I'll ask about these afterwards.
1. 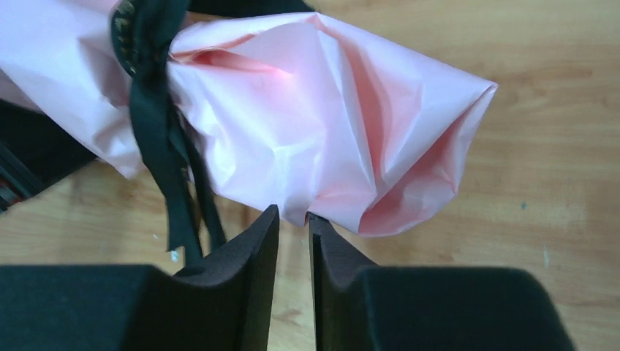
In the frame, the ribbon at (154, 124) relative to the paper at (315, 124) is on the left.
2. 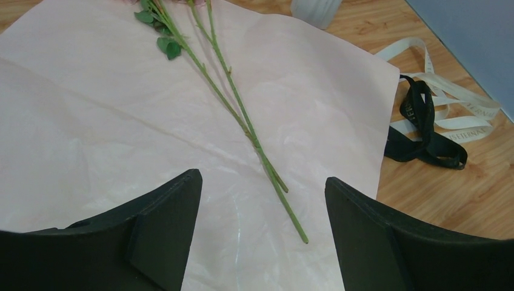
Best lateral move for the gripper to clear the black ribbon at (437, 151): left.
